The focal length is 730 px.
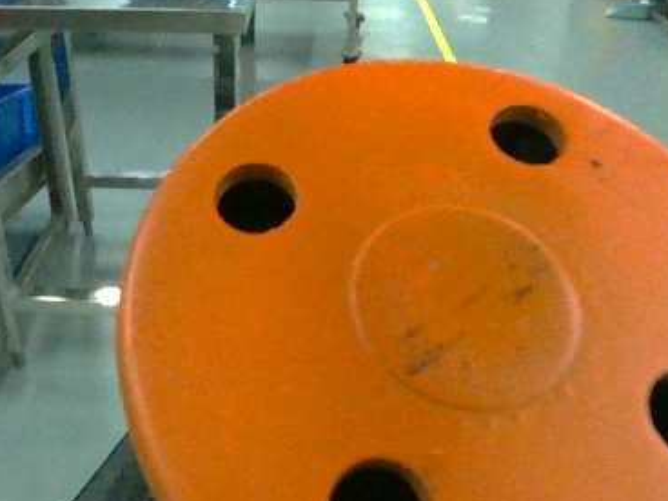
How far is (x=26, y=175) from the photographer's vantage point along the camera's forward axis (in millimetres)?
1795

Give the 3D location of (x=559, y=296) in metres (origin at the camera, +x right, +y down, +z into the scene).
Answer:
(0.025, 0.005, 0.084)

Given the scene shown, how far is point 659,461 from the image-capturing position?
0.08 metres

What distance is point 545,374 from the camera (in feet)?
0.26

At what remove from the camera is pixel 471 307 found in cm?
8.1

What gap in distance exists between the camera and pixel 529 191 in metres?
0.09

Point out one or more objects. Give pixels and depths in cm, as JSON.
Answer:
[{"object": "round orange cap", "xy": [463, 369], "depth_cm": 7.9}]

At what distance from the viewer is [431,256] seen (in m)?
0.09

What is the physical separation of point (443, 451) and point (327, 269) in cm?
2.3

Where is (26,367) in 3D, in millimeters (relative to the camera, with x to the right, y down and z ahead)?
(-669, 256, 1540)

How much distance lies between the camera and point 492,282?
84 mm

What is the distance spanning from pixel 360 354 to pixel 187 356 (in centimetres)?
1.9

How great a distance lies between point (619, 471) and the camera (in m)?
0.08

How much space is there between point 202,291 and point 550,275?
0.04m

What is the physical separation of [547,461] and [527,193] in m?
0.03
